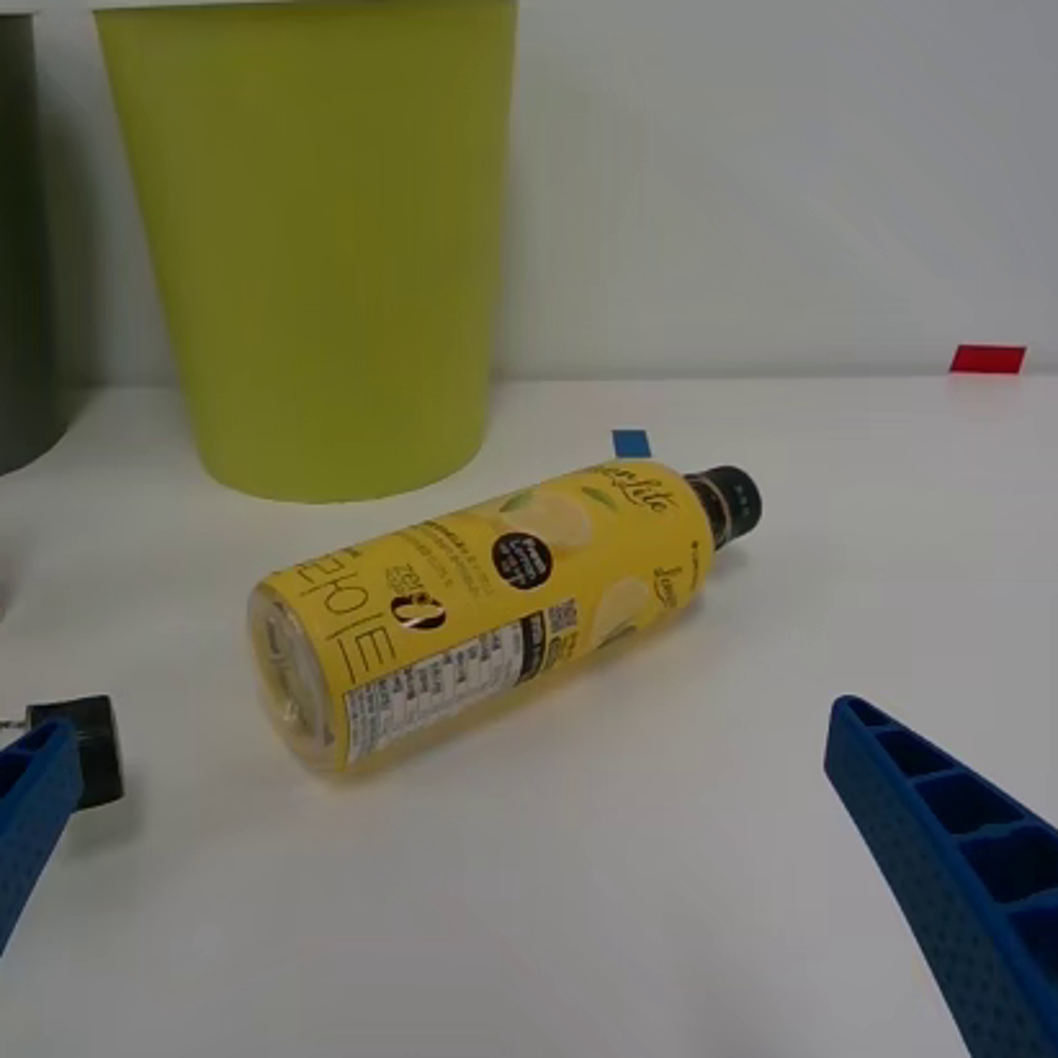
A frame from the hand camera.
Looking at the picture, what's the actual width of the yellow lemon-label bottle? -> 6.0 cm
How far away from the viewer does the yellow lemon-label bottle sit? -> 29.3 cm
